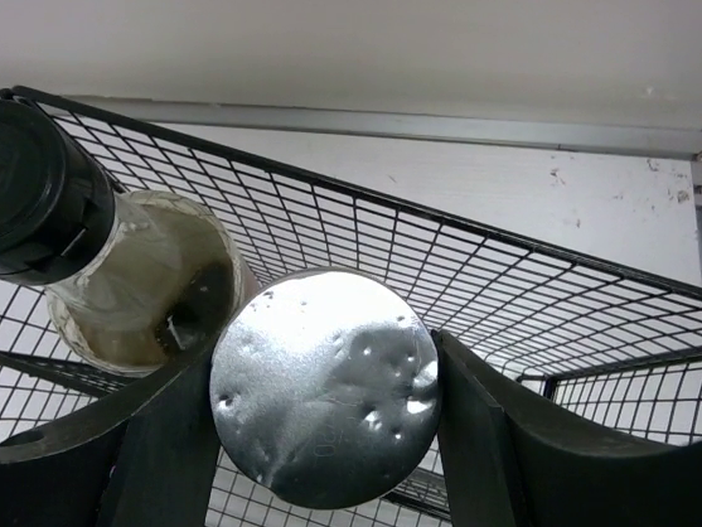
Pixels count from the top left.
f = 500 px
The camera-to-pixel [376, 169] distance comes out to 40 centimeters.
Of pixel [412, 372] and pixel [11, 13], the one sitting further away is pixel [11, 13].
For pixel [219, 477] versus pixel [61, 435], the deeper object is pixel [219, 477].
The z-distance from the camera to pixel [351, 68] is 38 centimeters.
